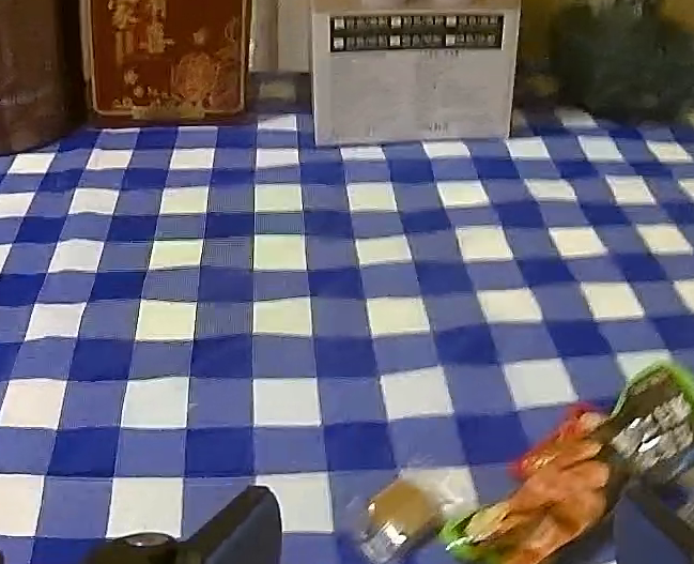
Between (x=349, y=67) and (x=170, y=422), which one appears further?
(x=349, y=67)

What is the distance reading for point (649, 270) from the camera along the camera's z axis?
0.407 metres

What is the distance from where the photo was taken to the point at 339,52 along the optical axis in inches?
19.15

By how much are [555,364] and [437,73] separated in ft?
0.759

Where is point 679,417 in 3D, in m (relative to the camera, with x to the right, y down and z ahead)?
(0.122, 0.050, 0.273)

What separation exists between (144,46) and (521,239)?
0.273 m

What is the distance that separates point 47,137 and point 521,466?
385 millimetres

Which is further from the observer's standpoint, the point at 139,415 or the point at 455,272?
the point at 455,272

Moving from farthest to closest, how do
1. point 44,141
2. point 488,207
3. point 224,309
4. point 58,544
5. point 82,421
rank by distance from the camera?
point 44,141 > point 488,207 > point 224,309 > point 82,421 > point 58,544

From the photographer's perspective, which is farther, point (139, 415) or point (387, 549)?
point (139, 415)

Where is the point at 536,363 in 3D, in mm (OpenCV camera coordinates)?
(84, 36, 348)

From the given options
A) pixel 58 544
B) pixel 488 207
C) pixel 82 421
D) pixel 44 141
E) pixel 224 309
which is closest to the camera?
pixel 58 544

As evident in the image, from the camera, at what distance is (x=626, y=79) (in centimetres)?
53.9

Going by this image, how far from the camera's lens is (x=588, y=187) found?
1.570 feet

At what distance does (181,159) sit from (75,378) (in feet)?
0.668

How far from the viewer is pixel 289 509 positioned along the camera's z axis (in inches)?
11.09

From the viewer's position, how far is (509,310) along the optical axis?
1.241 ft

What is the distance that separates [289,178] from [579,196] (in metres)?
0.176

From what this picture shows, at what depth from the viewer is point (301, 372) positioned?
1.124 ft

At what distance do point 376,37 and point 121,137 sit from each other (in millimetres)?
183

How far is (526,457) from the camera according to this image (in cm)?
29.1

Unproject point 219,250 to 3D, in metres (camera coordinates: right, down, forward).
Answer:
(-0.067, -0.016, 0.415)

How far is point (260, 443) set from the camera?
308 mm
